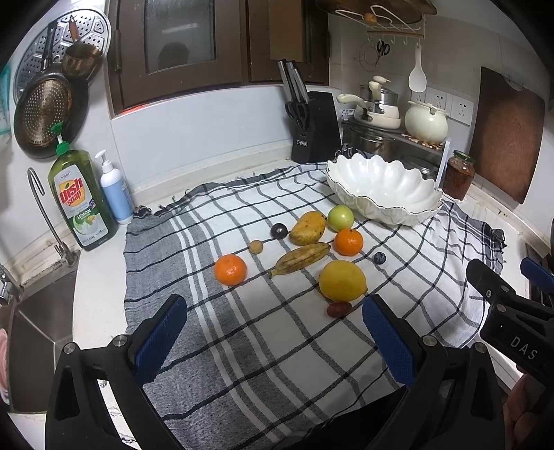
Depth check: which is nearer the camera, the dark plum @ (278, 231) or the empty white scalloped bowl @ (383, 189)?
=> the dark plum
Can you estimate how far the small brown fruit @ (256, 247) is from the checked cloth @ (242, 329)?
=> 13.5 cm
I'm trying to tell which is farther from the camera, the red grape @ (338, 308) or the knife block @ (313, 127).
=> the knife block
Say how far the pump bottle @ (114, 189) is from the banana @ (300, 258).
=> 42.1 cm
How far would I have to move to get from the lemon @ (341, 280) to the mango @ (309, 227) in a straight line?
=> 12.4 cm
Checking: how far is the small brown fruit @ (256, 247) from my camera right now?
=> 33.7 cm
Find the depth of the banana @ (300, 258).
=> 30.4 cm
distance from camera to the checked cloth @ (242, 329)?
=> 24.3 cm
